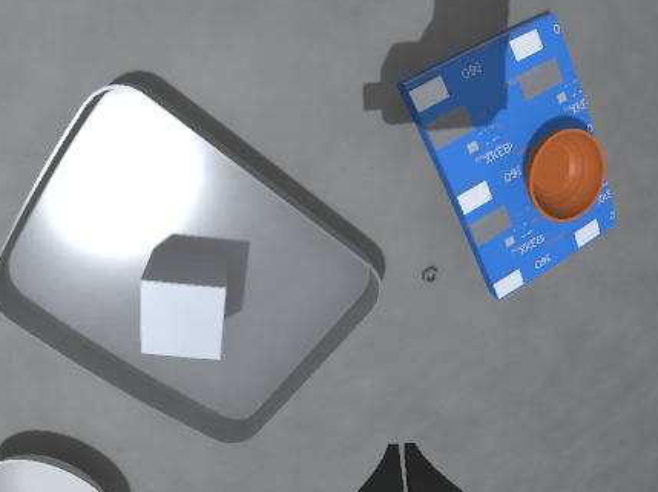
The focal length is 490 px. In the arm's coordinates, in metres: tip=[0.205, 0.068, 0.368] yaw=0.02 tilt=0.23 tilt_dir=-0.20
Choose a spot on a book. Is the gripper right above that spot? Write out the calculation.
Book: at (494, 141)
Spot straight below the gripper: (293, 191)
Offset right in the picture ≈ 0.164 m
Offset up in the picture ≈ 0.034 m
Picture right, in the arm's axes = (cos(yaw), sin(yaw)) = (cos(0.02), sin(0.02)) = (1.000, 0.020)
Picture up, in the arm's axes = (-sin(yaw), cos(yaw)) = (-0.020, 1.000)
Move = offset right × picture right + offset up × picture up = 0.164 × (1.000, 0.020) + 0.034 × (-0.020, 1.000) = (0.163, 0.037) m
Target = tip + move = (0.205, 0.068) + (0.163, 0.037) = (0.368, 0.105) m
Length of the move = √(0.163² + 0.037²) = 0.167 m
Lined up (within 0.02 m)? 0.167 ≥ 0.02, so no
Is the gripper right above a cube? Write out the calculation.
Cube: at (183, 304)
Spot straight below the gripper: (293, 191)
Offset right in the picture ≈ -0.091 m
Offset up in the picture ≈ -0.056 m
Picture right, in the arm's axes = (cos(yaw), sin(yaw)) = (cos(0.02), sin(0.02)) = (1.000, 0.020)
Picture up, in the arm's axes = (-sin(yaw), cos(yaw)) = (-0.020, 1.000)
Move = offset right × picture right + offset up × picture up = -0.091 × (1.000, 0.020) + (-0.056) × (-0.020, 1.000) = (-0.090, -0.058) m
Target = tip + move = (0.205, 0.068) + (-0.090, -0.058) = (0.115, 0.010) m
Length of the move = √((-0.090)² + (-0.058)²) = 0.107 m
Lined up (within 0.02 m)? 0.107 ≥ 0.02, so no
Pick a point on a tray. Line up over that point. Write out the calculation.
Tray: at (180, 204)
Spot straight below the gripper: (293, 191)
Offset right in the picture ≈ -0.091 m
Offset up in the picture ≈ 0.000 m
Picture right, in the arm's axes = (cos(yaw), sin(yaw)) = (cos(0.02), sin(0.02)) = (1.000, 0.020)
Picture up, in the arm's axes = (-sin(yaw), cos(yaw)) = (-0.020, 1.000)
Move = offset right × picture right + offset up × picture up = -0.091 × (1.000, 0.020) + 0.000 × (-0.020, 1.000) = (-0.091, -0.002) m
Target = tip + move = (0.205, 0.068) + (-0.091, -0.002) = (0.114, 0.066) m
Length of the move = √((-0.091)² + (-0.002)²) = 0.091 m
Lined up to begin with (within 0.02 m)? 0.091 ≥ 0.02, so no
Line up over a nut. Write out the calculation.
Nut: at (427, 272)
Spot straight below the gripper: (293, 191)
Offset right in the picture ≈ 0.112 m
Offset up in the picture ≈ -0.083 m
Picture right, in the arm's axes = (cos(yaw), sin(yaw)) = (cos(0.02), sin(0.02)) = (1.000, 0.020)
Picture up, in the arm's axes = (-sin(yaw), cos(yaw)) = (-0.020, 1.000)
Move = offset right × picture right + offset up × picture up = 0.112 × (1.000, 0.020) + (-0.083) × (-0.020, 1.000) = (0.114, -0.081) m
Target = tip + move = (0.205, 0.068) + (0.114, -0.081) = (0.319, -0.013) m
Length of the move = √(0.114² + (-0.081)²) = 0.140 m
Lined up to begin with (within 0.02 m)? 0.140 ≥ 0.02, so no
